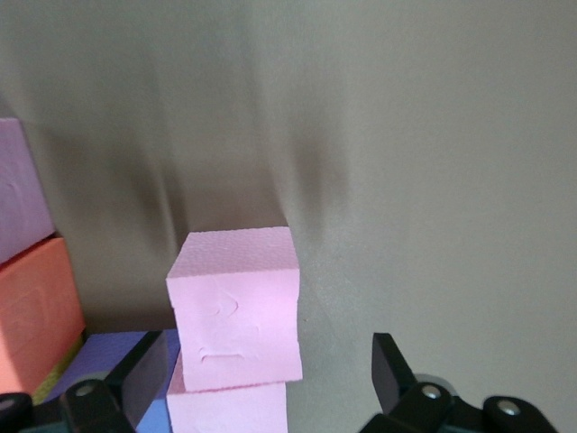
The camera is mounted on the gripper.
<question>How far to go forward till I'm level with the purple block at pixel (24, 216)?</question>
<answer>about 1.8 cm</answer>
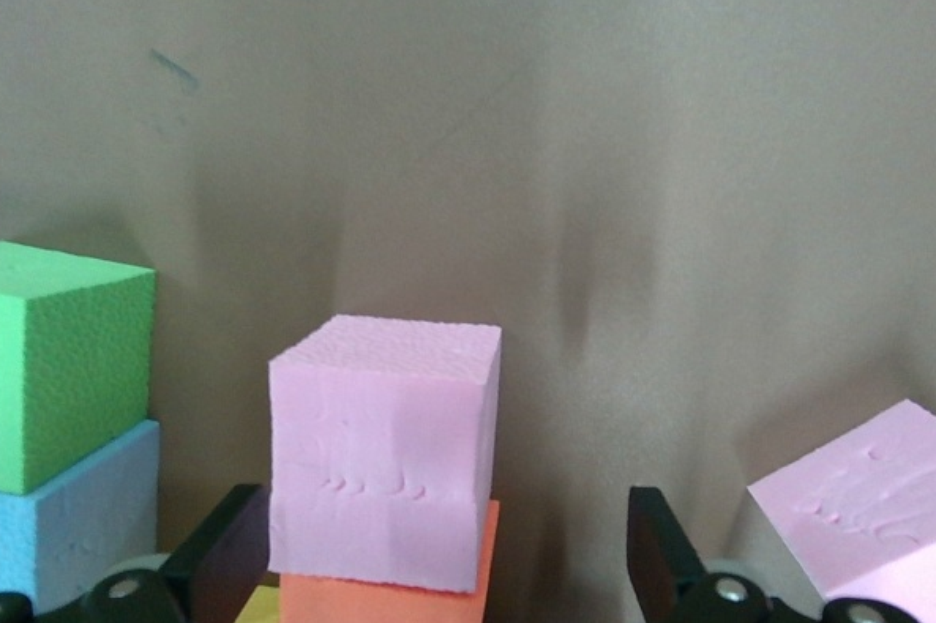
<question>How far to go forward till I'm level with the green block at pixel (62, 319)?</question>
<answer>about 2.1 cm</answer>
